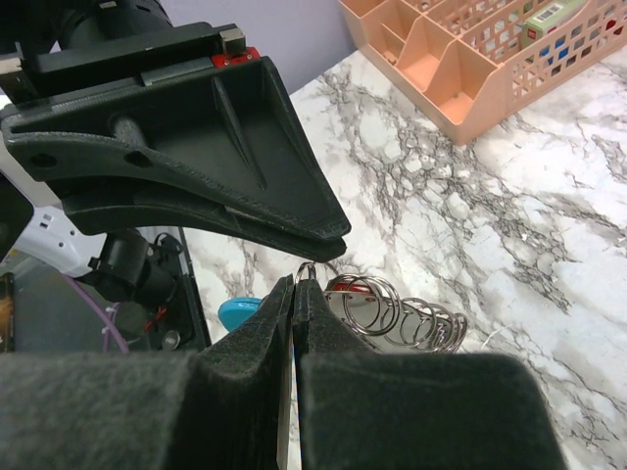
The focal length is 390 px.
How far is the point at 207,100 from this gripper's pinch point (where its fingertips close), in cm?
8.3

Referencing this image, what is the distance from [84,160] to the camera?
13.8 cm

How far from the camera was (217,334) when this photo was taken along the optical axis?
52.4cm

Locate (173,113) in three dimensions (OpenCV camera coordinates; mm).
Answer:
(-57, -50, 154)

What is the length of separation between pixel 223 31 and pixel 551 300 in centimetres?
38.6

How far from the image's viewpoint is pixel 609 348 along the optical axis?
0.347 m

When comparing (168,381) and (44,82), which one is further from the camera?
(44,82)

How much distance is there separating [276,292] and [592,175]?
449mm

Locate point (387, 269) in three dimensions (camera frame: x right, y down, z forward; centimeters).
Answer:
(8.8, 4.0, 47.0)

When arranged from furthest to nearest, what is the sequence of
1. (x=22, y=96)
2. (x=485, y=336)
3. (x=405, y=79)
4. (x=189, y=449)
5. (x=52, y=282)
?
(x=52, y=282) > (x=405, y=79) > (x=485, y=336) > (x=22, y=96) > (x=189, y=449)

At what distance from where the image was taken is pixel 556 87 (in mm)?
495

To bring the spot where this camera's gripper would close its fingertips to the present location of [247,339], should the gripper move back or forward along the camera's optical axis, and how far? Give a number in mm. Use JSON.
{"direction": "back", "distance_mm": 64}

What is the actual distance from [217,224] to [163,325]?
45.5cm

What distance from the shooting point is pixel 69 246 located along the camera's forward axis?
0.432 meters

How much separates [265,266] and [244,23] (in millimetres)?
403

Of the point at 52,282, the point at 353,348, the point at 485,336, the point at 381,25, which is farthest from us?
the point at 52,282

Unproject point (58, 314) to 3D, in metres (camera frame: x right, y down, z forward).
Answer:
(-0.454, 0.138, 0.674)

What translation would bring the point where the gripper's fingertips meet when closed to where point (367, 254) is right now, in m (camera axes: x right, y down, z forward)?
(0.073, 0.004, 0.341)

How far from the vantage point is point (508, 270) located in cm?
41.3

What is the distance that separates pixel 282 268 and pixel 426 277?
194mm

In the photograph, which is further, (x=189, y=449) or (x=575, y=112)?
(x=575, y=112)

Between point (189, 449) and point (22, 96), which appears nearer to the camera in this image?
point (189, 449)

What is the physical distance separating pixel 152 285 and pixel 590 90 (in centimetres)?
62.8

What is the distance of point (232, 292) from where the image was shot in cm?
54.8

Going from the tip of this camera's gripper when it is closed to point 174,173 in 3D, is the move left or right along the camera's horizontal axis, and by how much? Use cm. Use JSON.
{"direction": "left", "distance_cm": 4.5}

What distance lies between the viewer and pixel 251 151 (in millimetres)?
154

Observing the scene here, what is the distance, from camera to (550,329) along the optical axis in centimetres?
37.2
